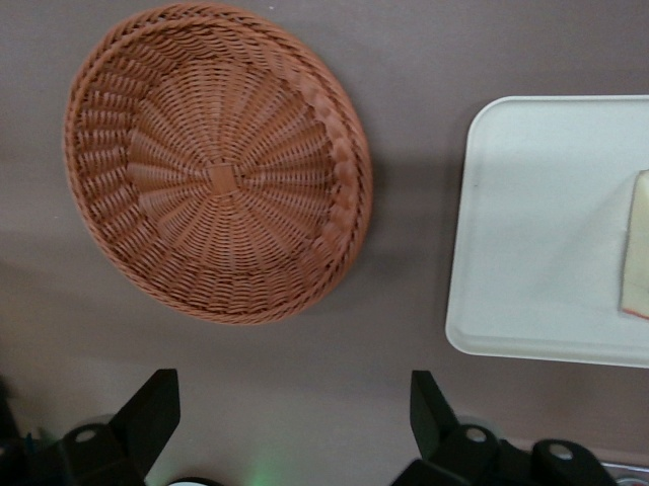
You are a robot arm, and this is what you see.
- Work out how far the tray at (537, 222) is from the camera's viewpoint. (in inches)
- 14.8 in
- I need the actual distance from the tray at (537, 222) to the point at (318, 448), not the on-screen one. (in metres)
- 0.402 m
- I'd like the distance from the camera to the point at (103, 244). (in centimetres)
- 39.9 cm
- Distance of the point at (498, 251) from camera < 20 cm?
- no
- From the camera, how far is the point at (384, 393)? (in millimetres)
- 484 mm
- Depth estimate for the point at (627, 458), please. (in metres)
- 0.465 m
